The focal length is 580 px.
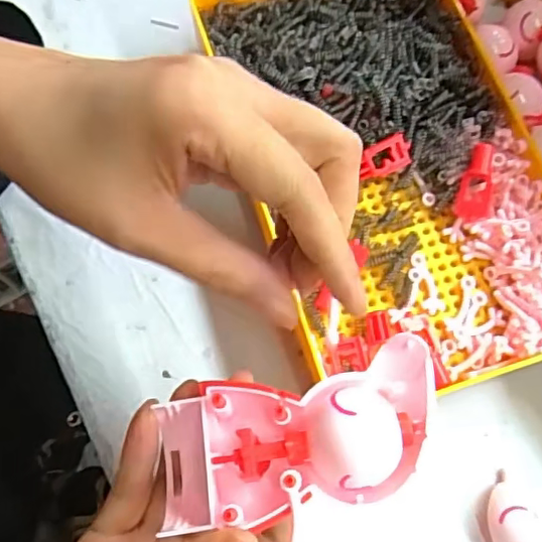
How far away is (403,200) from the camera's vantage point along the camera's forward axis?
0.308 meters

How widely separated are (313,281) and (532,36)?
245 millimetres

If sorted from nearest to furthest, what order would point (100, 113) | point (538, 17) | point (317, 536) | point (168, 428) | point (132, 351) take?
1. point (100, 113)
2. point (168, 428)
3. point (317, 536)
4. point (132, 351)
5. point (538, 17)

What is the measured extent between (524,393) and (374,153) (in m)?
0.144

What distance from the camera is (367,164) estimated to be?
30.0 centimetres

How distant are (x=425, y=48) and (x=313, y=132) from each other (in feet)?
0.553

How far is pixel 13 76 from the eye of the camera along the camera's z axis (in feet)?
0.652

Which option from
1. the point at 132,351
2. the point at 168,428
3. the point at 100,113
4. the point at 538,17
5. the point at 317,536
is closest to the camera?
the point at 100,113

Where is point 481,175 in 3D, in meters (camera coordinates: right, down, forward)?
(0.108, -0.049, 0.291)

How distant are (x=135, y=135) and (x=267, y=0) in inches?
8.03

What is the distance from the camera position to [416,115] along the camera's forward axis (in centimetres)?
30.3

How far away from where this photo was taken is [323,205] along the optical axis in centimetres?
17.3

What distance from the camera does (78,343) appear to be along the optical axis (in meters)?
0.288

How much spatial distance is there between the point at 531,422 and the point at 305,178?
19.3cm

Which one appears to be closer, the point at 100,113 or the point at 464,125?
the point at 100,113

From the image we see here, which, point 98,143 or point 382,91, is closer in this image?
point 98,143

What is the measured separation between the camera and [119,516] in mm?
221

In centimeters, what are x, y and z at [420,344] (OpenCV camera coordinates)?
(5.4, 2.7, 20.8)

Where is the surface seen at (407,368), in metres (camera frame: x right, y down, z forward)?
(0.051, 0.036, 0.213)

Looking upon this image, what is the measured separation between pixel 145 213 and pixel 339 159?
62mm

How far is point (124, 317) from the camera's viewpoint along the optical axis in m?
0.293

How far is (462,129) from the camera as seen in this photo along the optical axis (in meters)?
0.307
